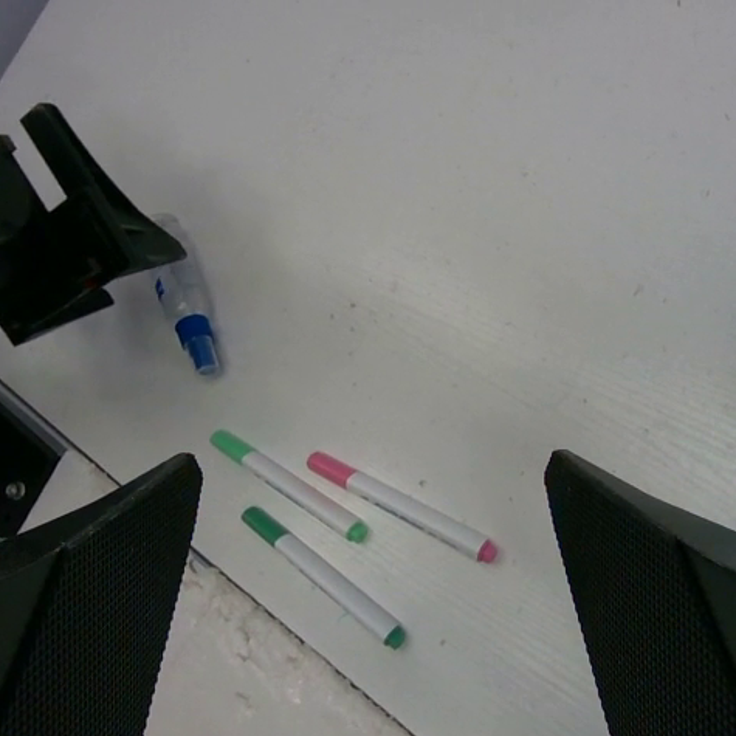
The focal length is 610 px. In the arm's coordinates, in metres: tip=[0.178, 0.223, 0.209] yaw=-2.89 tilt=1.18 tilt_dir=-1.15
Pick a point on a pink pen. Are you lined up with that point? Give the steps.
Pink pen: at (462, 538)
Where the gripper would land, going straight down: (514, 505)
Offset right in the picture ≈ -0.027 m
Offset up in the picture ≈ -0.017 m
Picture right, in the arm's axes = (cos(yaw), sin(yaw)) = (cos(-2.89), sin(-2.89)) = (-0.969, -0.249)
Picture up, in the arm's axes = (-sin(yaw), cos(yaw)) = (0.249, -0.969)
Move = offset right * picture right + offset up * picture up = -0.027 * (-0.969, -0.249) + (-0.017) * (0.249, -0.969) = (0.022, 0.023) m
Goal = tip + move = (0.178, 0.223) + (0.022, 0.023) = (0.200, 0.246) m
Distance to move = sqrt(0.022^2 + 0.023^2) = 0.032 m
Lined up (within 0.02 m)? 0.032 >= 0.02, so no
